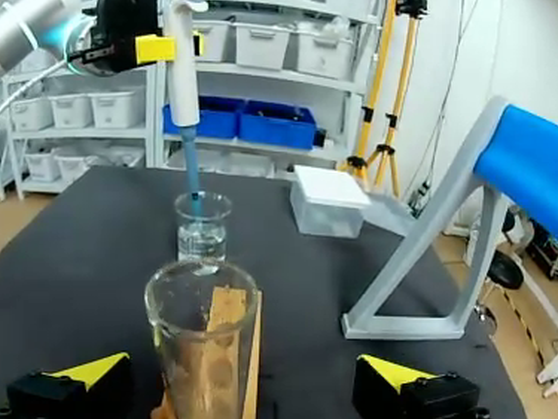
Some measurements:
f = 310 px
(1) What's the depth of pixel <305, 42> in this frame in millimetres?
Solution: About 1459 mm
(2) What's the depth of pixel <488, 124> in this frame in millimetres?
Solution: About 209 mm
(3) What's the depth of pixel <200, 152> in this frame in millimetres?
Solution: About 2041 mm
(4) What's the depth of pixel <447, 358> in this frame in millimetres?
Solution: About 293 mm
(5) What's the depth of pixel <271, 375> in this frame in millimetres?
Solution: About 255 mm
(6) What's the depth of pixel <15, 332> in this frame in millimetres?
Solution: About 221 mm
(7) Please report the distance between the lens and pixel <304, 6>. Measure in millimetres.
Solution: About 1397 mm
